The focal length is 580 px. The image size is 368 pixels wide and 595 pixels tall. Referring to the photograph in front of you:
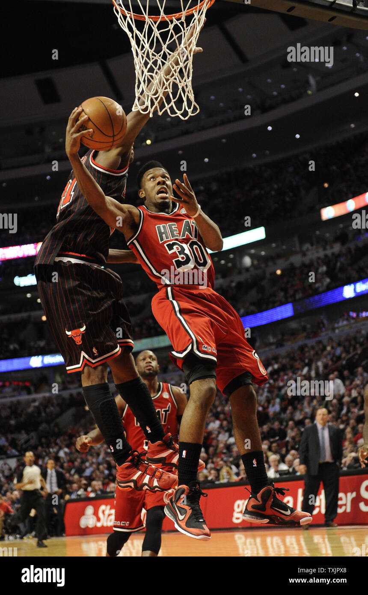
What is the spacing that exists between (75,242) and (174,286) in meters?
0.77

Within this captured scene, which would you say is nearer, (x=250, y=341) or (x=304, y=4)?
(x=304, y=4)

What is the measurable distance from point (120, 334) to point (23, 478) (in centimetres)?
827

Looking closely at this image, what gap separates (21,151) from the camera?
97.3 ft

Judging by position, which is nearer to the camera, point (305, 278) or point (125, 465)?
point (125, 465)

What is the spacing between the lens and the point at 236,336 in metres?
4.25

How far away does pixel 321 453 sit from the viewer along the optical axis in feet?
30.1

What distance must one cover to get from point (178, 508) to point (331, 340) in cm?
1709

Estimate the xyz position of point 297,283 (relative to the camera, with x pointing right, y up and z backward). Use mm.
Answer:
(4653, 572, -23688)

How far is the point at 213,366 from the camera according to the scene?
3834 millimetres

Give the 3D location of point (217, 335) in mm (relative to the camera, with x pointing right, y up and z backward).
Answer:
(240, -274, -4121)

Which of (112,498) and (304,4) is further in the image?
(112,498)

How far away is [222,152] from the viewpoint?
27609mm

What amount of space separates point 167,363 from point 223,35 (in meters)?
14.4

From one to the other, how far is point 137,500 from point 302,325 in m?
19.1

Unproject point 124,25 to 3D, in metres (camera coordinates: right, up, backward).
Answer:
(-0.54, 2.48, -5.26)

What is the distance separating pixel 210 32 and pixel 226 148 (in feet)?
17.0

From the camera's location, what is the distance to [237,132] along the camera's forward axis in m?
25.7

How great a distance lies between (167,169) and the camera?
92.7 feet

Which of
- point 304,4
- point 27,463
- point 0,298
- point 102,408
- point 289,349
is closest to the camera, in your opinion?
point 102,408

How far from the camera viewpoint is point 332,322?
72.4ft

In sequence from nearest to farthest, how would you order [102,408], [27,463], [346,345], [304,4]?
[102,408] < [304,4] < [27,463] < [346,345]

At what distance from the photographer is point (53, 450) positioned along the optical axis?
68.6 feet
